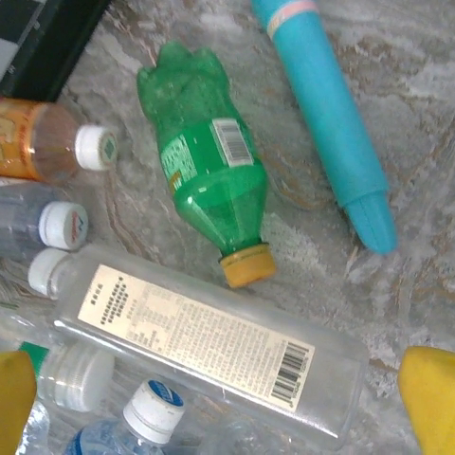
- Putting the teal tube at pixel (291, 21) and the green Sprite bottle at pixel (213, 168) in a lunchbox without changing their sideways order in the image, on which side does the green Sprite bottle at pixel (213, 168) end up: left or right?
= left
- To push the teal tube away from the gripper, which side of it should your hand go on, right or left, as seen from the camera?
= left
